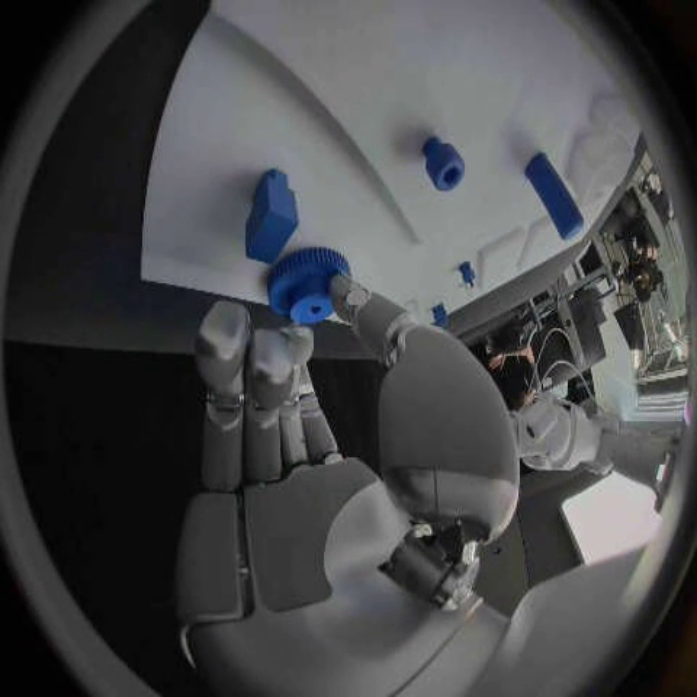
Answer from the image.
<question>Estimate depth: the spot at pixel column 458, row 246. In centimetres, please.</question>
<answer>14.0 cm</answer>
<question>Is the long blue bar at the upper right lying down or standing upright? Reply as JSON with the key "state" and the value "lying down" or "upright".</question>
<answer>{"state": "lying down"}</answer>
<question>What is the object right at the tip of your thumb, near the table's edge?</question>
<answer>A blue gear</answer>
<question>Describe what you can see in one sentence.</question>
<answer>My grey robotic hand is reaching to a blue gear at the edge of a white table, with several other blue parts scattered across the surface.</answer>
